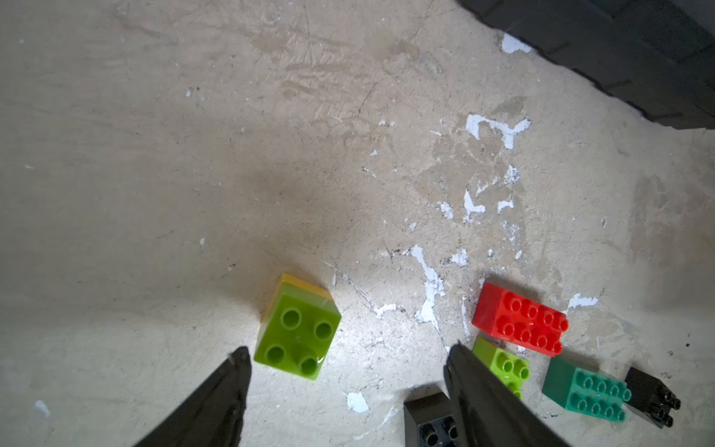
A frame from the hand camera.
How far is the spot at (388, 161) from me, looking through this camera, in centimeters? 16.8 cm.
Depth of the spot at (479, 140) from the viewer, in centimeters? 18.7 cm.
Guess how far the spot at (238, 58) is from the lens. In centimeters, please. 14.3 cm.
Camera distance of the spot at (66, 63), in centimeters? 12.3 cm.
